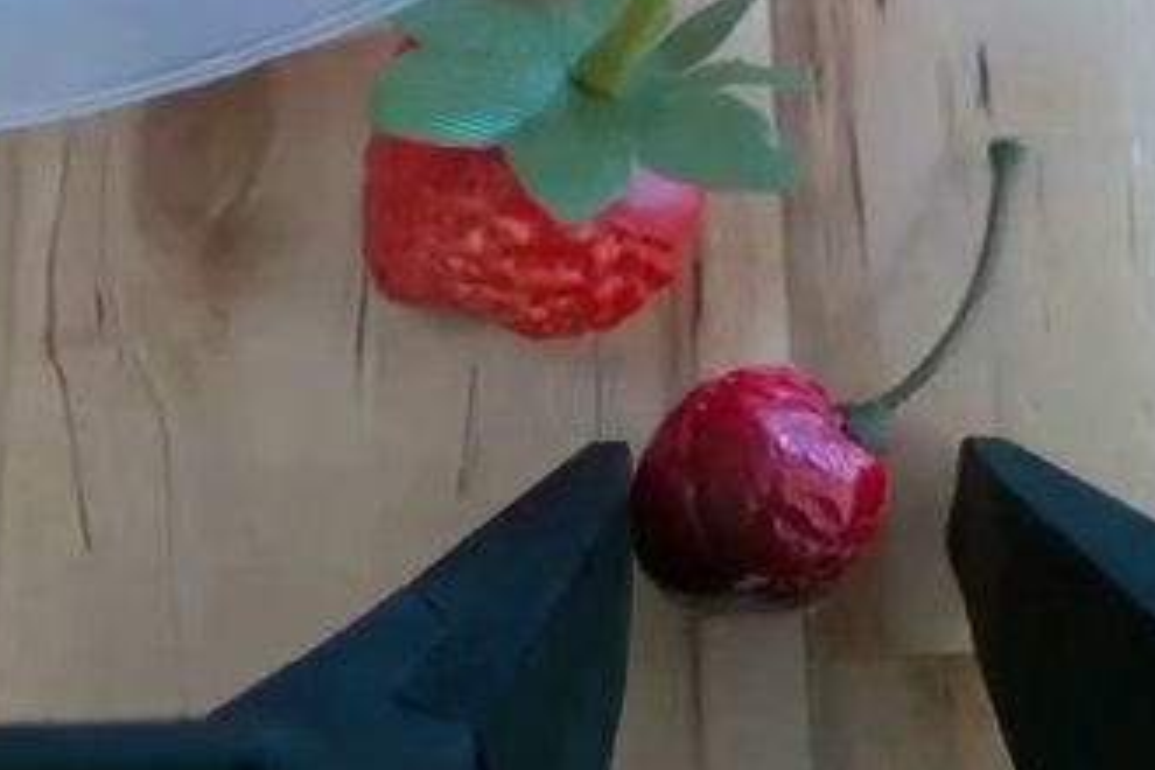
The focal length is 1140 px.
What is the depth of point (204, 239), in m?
0.128
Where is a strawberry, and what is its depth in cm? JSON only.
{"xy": [526, 225], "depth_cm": 10.6}
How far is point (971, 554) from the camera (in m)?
0.101
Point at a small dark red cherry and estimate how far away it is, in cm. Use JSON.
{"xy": [754, 484], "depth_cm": 9.8}
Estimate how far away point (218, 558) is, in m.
0.122
